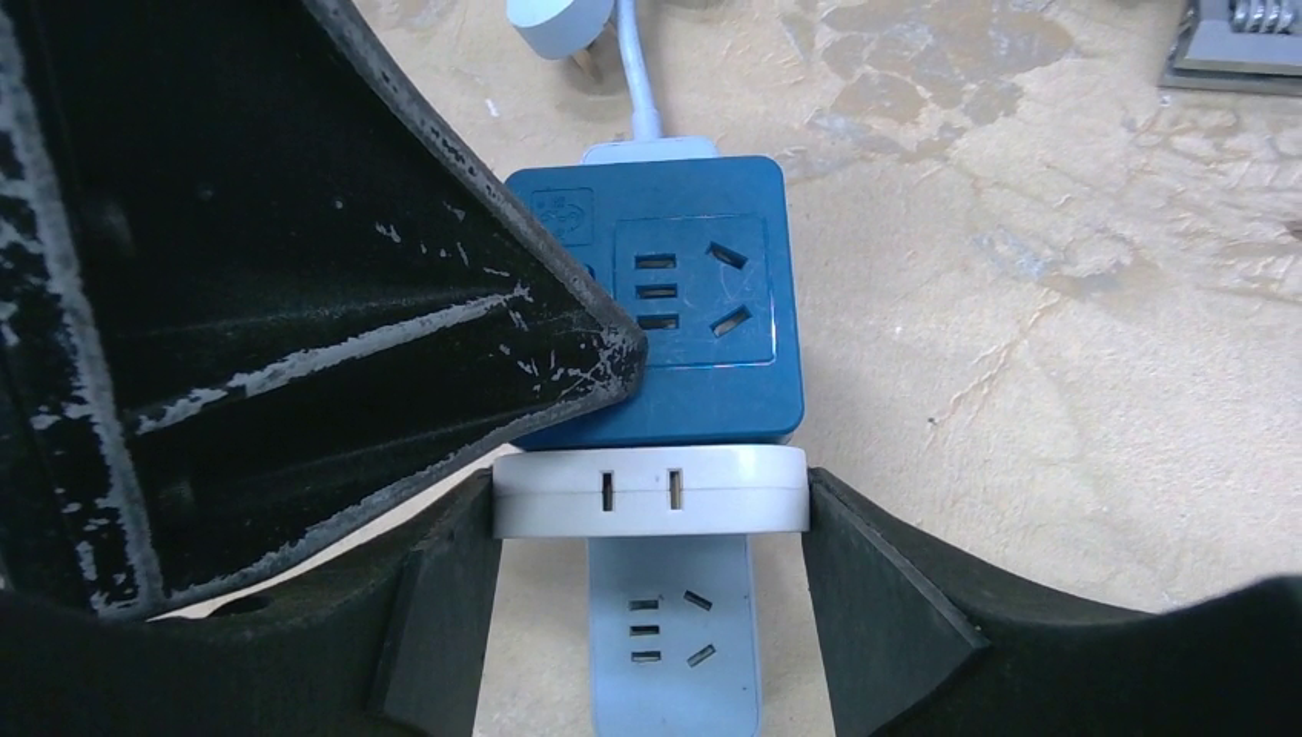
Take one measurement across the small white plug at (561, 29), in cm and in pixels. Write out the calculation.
Physical span: about 2.9 cm
Endpoints: (516, 29), (602, 29)
Apparent span = 602 - 516 = 86 px
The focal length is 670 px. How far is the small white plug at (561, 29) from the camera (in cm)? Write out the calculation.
Depth = focal length * physical span / apparent span = 670 * 2.9 / 86 = 22.6 cm
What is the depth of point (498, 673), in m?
0.205
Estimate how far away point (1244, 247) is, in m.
0.199
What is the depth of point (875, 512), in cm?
11.5
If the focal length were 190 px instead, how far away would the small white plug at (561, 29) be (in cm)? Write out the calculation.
Depth = focal length * physical span / apparent span = 190 * 2.9 / 86 = 6.4 cm
